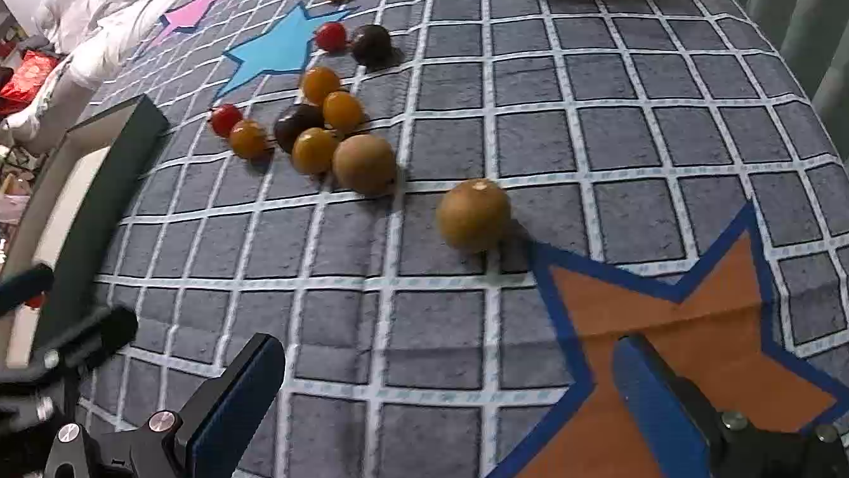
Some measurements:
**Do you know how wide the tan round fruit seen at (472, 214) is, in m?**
It measures about 0.024 m.

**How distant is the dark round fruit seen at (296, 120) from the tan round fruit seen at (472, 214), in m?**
Looks like 0.109 m.

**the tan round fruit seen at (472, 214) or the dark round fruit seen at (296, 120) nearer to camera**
The tan round fruit, by the look of it.

